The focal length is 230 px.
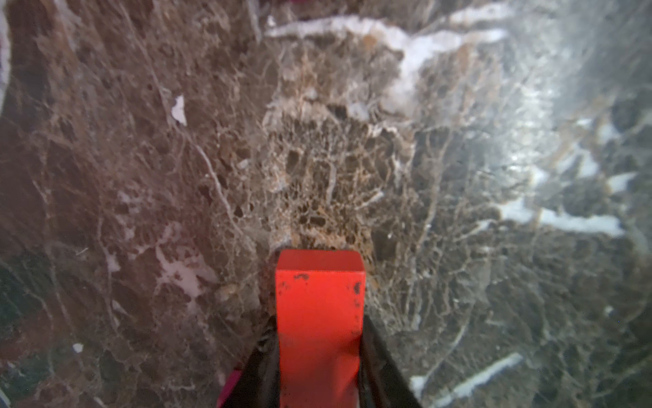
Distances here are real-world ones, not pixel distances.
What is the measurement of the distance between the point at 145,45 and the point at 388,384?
124 millimetres

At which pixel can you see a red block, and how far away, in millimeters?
[320,310], 78 millimeters

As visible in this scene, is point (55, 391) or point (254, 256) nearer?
point (254, 256)

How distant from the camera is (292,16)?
7.0 centimetres

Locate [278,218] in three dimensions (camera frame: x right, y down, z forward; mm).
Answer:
(-16, 7, 88)

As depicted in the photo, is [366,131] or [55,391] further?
[55,391]

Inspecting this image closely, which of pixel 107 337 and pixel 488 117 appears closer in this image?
pixel 488 117

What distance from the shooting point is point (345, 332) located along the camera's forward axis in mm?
80

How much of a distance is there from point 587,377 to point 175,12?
195 millimetres

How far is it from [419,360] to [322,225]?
0.229 feet

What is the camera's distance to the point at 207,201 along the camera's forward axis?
0.089m

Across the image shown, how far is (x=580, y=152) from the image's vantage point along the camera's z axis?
0.229 feet

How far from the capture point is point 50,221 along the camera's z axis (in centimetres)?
10.1

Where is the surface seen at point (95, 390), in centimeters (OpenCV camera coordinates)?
(-12.7, 10.2, 12.9)

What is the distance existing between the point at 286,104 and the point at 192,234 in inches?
2.46

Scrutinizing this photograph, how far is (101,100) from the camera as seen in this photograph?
0.084 meters

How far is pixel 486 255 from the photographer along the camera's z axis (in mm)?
82

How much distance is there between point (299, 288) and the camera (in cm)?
7.7
